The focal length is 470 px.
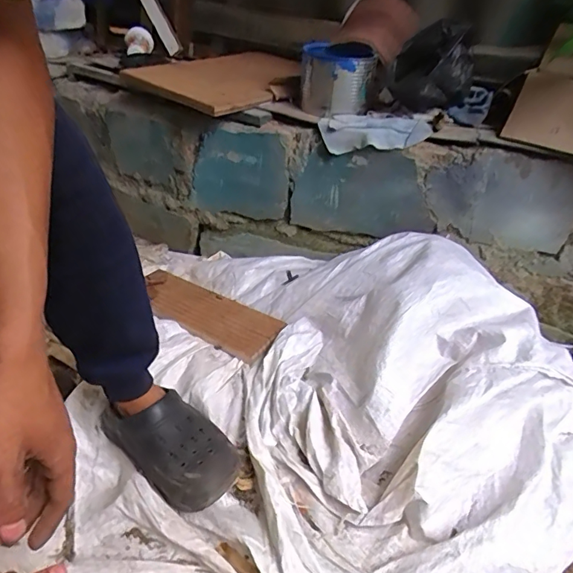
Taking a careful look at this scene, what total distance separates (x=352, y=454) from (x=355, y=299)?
0.972ft

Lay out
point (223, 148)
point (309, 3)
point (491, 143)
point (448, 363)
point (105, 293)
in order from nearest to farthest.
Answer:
point (105, 293)
point (448, 363)
point (491, 143)
point (223, 148)
point (309, 3)

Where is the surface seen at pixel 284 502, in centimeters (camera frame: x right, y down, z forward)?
(-0.3, 29.8, 64.4)

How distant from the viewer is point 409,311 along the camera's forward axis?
785 mm

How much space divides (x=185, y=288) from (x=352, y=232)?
39.7cm

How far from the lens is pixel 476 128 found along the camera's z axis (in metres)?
0.89

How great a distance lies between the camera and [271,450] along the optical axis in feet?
2.33

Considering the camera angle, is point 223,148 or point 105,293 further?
point 223,148

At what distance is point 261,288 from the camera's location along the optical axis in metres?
1.02

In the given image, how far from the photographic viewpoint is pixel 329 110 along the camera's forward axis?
0.95m

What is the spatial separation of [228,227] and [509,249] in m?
0.61

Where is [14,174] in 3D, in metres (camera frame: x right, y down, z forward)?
(-0.195, -0.081, 0.334)

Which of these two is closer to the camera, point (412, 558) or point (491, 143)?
point (412, 558)

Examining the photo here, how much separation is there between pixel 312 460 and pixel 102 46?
1244 mm

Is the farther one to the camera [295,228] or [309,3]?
[309,3]

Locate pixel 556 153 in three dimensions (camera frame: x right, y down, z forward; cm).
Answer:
(49.5, -24.4, 85.4)

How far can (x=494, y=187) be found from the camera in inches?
34.78

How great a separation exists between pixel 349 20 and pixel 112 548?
115.2cm

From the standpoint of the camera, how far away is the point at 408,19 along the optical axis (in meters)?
1.03

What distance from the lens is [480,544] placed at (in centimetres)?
57.3

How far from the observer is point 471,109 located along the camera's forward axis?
36.97 inches

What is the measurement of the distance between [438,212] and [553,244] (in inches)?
9.13

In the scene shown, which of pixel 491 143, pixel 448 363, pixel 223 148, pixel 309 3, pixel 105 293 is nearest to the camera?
pixel 105 293
